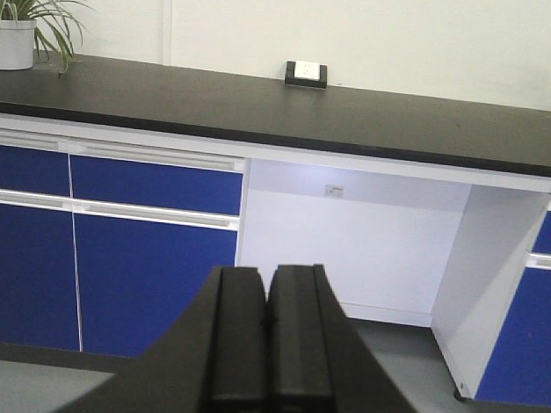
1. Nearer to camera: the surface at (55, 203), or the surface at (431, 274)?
The surface at (55, 203).
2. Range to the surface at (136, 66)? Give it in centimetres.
Roughly 144 cm.
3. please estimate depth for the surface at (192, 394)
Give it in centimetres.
Roughly 7 cm.
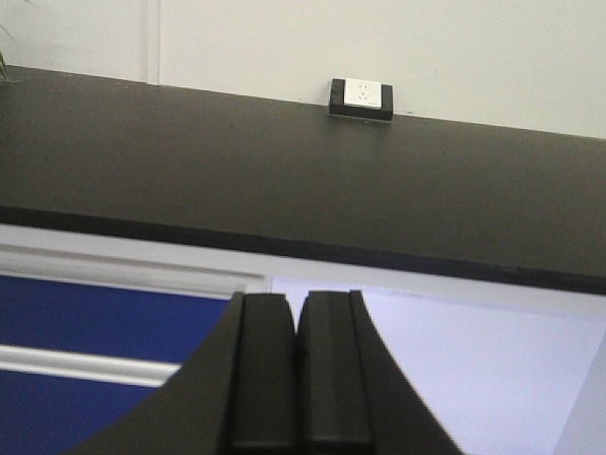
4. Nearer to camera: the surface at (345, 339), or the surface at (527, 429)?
The surface at (345, 339).
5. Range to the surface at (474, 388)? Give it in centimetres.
Roughly 114 cm.
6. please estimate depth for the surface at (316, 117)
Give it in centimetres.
Roughly 110 cm.
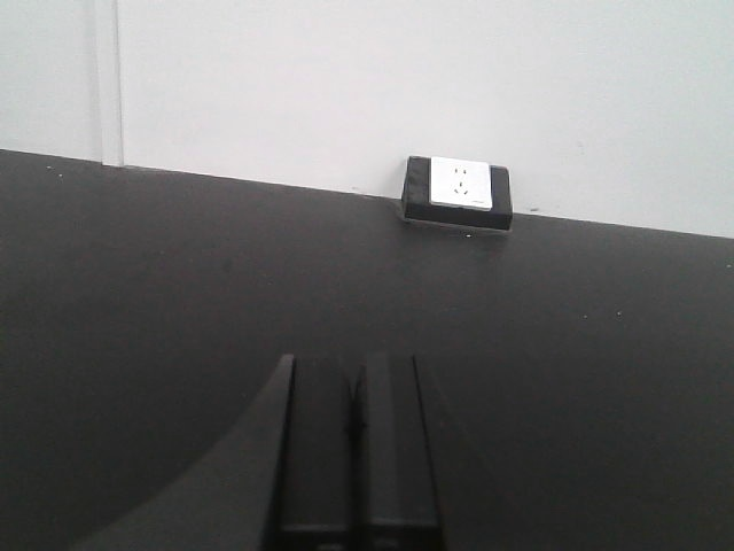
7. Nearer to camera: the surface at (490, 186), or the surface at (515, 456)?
The surface at (515, 456).
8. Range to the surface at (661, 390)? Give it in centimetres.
Roughly 46 cm.
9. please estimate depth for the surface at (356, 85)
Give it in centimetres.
Roughly 79 cm.
